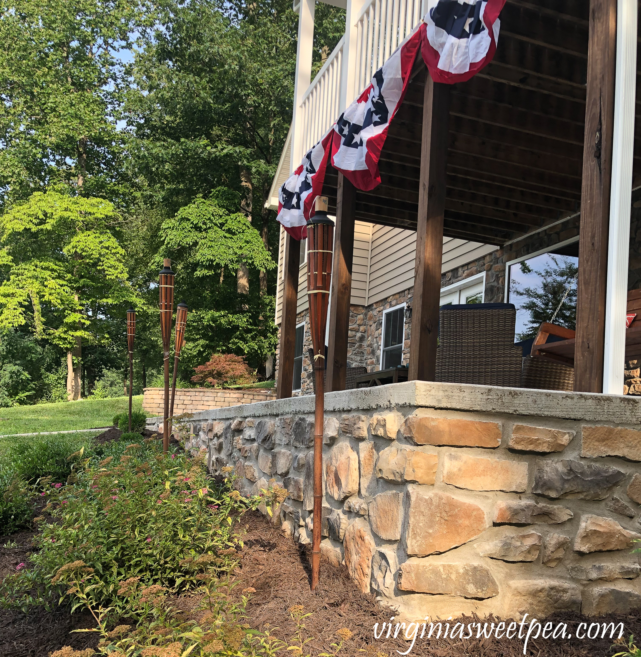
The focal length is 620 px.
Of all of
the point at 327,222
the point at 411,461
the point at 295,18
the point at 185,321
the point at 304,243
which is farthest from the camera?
the point at 295,18

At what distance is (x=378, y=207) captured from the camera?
6.32 m

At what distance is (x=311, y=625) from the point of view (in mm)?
2650

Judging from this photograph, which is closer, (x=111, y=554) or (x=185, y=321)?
(x=111, y=554)

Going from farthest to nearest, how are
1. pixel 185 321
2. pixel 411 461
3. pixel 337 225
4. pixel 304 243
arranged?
pixel 304 243, pixel 185 321, pixel 337 225, pixel 411 461

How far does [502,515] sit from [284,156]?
40.3ft

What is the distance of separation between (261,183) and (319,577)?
64.7ft

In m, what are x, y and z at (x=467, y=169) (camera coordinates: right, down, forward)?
(1.26, -1.36, 5.32)

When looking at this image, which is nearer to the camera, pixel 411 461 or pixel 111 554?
pixel 411 461

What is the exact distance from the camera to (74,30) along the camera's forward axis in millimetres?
24078

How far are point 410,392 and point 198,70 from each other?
20535 mm

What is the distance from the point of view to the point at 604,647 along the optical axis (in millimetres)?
2461

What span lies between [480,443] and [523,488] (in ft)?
0.93

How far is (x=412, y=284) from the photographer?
9.80 m

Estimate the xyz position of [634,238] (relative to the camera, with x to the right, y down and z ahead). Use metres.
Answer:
(2.74, -0.78, 5.41)

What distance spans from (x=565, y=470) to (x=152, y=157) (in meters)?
18.9

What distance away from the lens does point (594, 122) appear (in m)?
2.91

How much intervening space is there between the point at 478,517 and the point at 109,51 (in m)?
27.3

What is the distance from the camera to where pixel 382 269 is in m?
10.7

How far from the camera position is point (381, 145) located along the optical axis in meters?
4.03

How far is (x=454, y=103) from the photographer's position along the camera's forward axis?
4.36 metres

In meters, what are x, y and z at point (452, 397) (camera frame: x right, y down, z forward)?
(0.57, 0.30, 2.66)

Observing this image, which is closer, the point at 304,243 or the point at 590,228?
the point at 590,228
